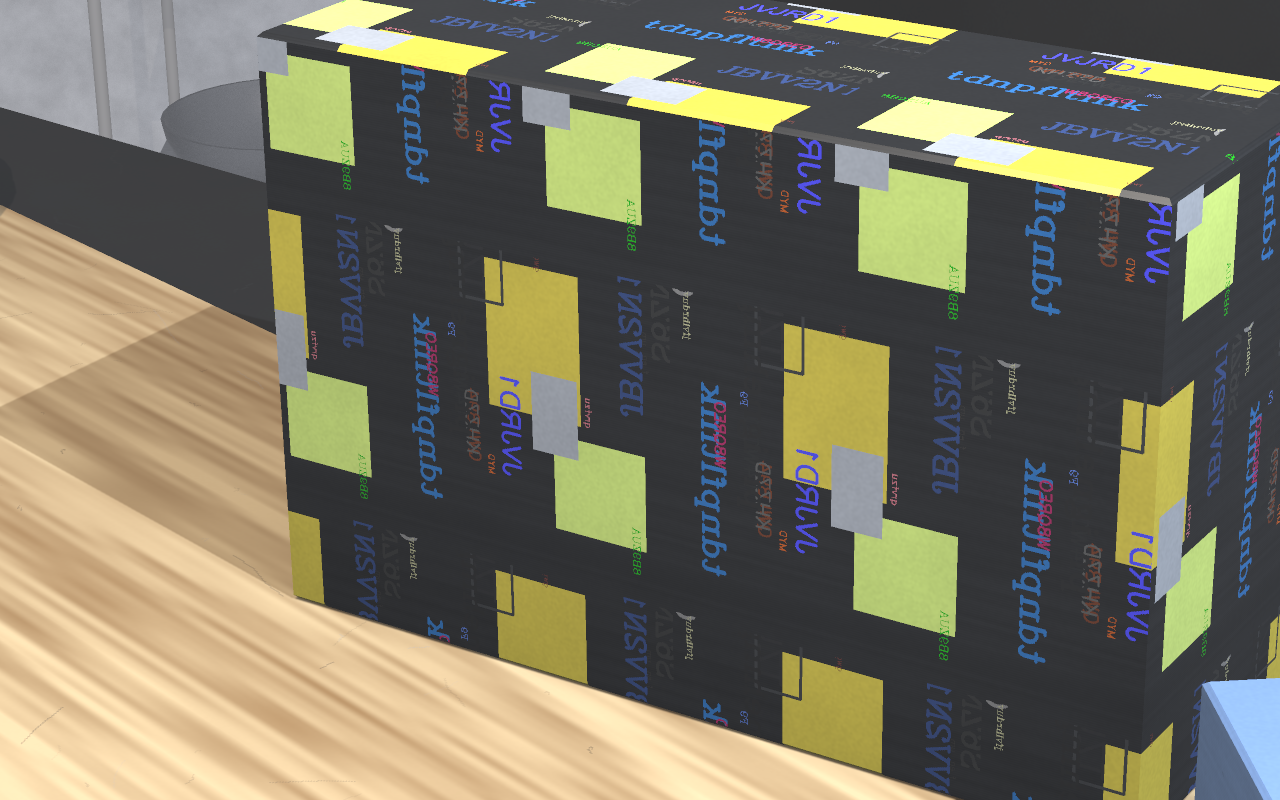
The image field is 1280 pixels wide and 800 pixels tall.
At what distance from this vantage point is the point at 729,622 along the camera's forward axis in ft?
1.601

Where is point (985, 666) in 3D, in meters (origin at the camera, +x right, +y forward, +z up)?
(0.052, 0.463, -0.040)

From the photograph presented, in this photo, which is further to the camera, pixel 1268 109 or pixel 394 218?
pixel 394 218

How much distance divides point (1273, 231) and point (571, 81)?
0.359 ft

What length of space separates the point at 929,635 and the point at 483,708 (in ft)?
0.266

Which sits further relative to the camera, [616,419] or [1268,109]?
[616,419]

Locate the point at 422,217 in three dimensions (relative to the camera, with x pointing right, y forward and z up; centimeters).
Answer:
(-3.5, 49.5, 3.0)

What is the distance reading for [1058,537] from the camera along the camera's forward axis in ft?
1.468

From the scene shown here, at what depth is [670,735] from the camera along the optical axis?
0.495 meters

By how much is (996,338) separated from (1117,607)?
4.3cm

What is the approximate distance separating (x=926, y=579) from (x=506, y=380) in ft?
0.261

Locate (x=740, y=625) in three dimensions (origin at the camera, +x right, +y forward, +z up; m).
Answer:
(0.016, 0.487, -0.036)

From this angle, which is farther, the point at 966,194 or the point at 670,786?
the point at 670,786

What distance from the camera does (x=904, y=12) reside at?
933 millimetres

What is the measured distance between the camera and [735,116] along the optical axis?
456 millimetres

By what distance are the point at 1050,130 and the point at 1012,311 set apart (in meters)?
0.029

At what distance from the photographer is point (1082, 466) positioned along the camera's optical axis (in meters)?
0.441

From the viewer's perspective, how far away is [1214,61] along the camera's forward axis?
86.8 cm

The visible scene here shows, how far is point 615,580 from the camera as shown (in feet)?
1.635

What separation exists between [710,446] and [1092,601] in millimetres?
67

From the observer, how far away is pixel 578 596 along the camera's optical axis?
0.504m
